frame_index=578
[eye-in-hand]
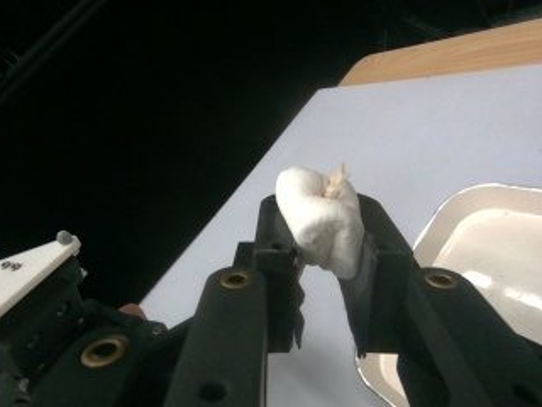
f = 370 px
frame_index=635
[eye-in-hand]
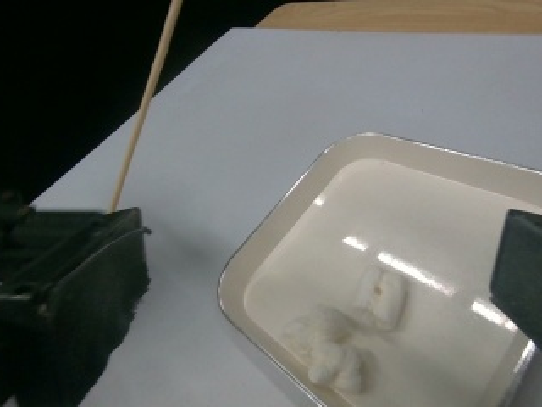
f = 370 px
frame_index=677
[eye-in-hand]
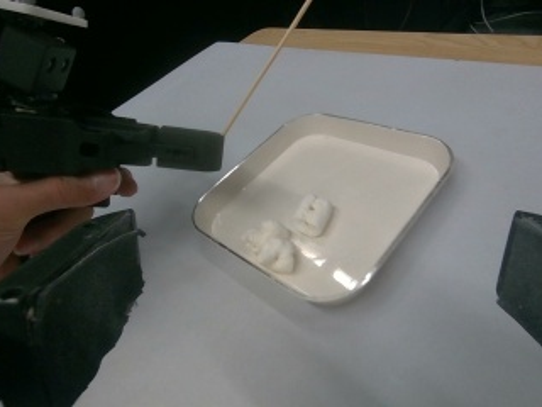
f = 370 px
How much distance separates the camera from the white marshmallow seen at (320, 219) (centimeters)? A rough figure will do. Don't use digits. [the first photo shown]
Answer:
Eight centimetres
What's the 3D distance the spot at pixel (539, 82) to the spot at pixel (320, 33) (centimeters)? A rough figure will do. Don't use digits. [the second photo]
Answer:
Twenty-three centimetres
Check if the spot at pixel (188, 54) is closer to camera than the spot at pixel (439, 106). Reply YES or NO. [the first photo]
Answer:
NO
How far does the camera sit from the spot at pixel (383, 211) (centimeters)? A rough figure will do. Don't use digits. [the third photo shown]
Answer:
Twenty-four centimetres
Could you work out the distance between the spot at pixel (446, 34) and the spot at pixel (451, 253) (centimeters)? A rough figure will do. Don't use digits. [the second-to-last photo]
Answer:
Twenty-one centimetres
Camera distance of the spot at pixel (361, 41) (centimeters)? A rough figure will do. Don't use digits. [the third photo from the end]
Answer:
One hundred thirty-one centimetres
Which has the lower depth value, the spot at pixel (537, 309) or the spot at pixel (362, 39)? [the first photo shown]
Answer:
The spot at pixel (537, 309)
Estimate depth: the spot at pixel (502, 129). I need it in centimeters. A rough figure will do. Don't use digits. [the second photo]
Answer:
Twenty-two centimetres
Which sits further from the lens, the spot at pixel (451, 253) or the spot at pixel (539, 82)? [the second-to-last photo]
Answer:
The spot at pixel (539, 82)
